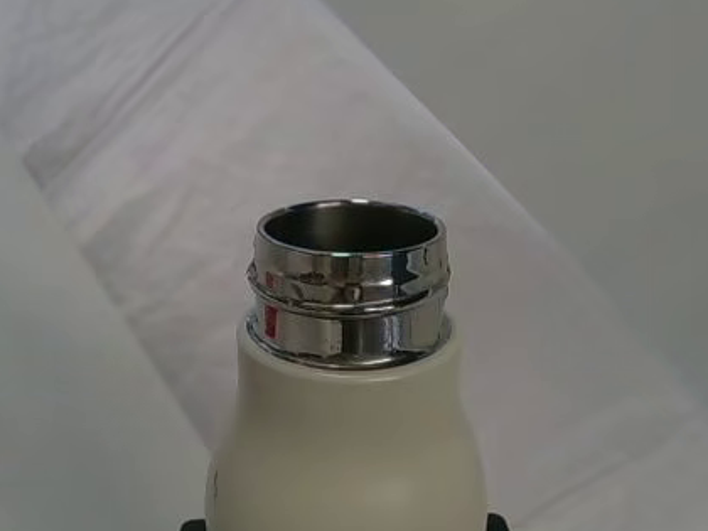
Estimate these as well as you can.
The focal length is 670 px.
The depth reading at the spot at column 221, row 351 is 59.6 cm.
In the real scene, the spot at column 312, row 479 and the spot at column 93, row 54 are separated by 68.1 cm, point to point.
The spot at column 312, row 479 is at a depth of 13.6 cm.
